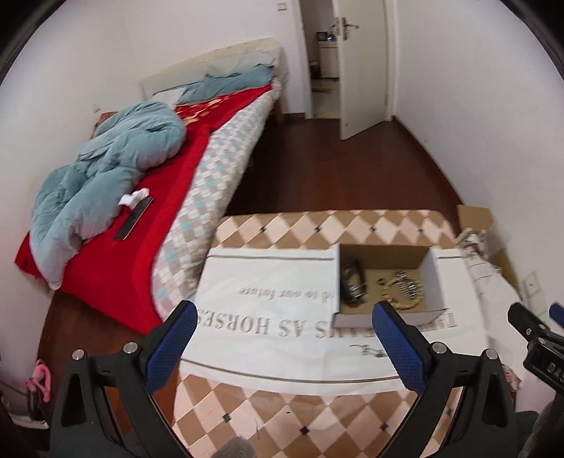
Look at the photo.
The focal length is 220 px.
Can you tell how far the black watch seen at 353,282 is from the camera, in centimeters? 37.3 cm
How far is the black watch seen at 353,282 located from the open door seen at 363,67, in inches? 70.4 in
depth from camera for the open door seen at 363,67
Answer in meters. 1.251 m
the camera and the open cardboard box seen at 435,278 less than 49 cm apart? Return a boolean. true
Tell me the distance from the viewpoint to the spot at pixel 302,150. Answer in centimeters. 157.4 cm
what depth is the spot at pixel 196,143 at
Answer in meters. 0.724 m
